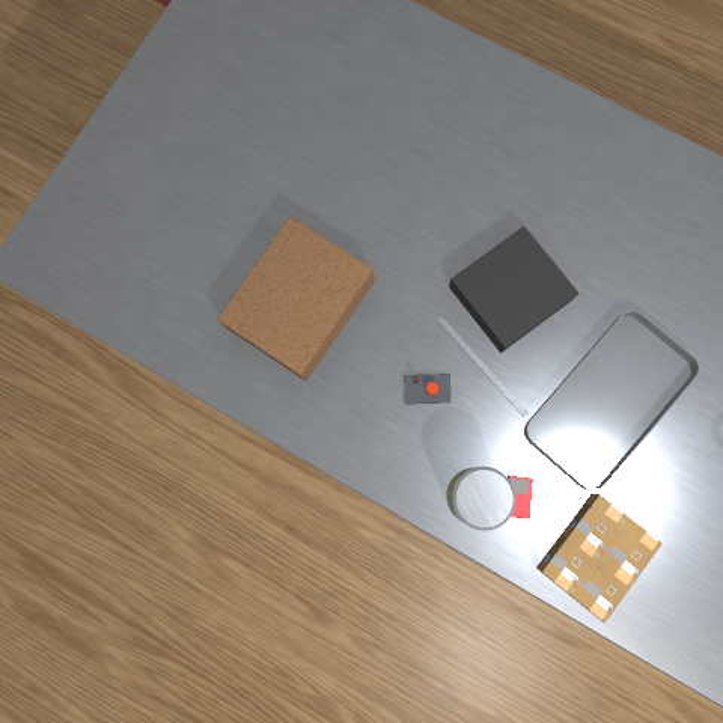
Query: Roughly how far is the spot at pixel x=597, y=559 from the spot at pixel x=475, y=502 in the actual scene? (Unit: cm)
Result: 18.7
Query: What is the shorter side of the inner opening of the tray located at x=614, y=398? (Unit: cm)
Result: 12.2
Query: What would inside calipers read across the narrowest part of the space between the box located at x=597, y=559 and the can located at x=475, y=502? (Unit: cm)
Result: 8.1
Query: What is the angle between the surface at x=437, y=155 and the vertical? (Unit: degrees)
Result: 90
